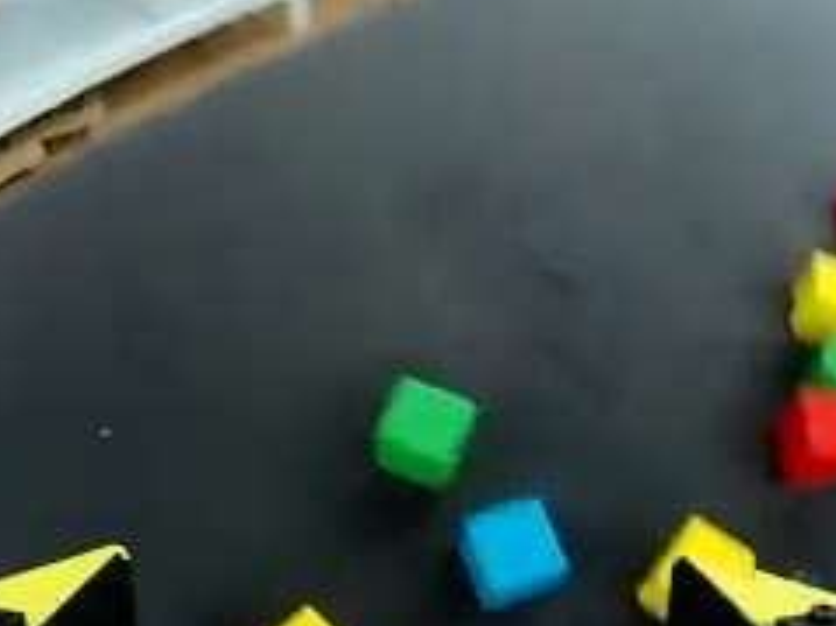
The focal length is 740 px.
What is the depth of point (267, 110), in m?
0.455
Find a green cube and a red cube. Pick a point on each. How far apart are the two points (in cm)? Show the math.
Green cube: at (421, 431), depth ≈ 28.2 cm
Red cube: at (820, 431), depth ≈ 27.6 cm
Offset in the image plane ≈ 17.3 cm
Depth offset = 28.2 - 27.6 = 0.6 cm
Distance = sqrt(offset in the image plane^2 + depth offset^2) = sqrt(17.3^2 + 0.6^2) = 17.3 cm
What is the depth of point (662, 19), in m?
0.540
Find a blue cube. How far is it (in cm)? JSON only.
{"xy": [508, 547], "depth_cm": 25.2}
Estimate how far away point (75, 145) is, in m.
1.545
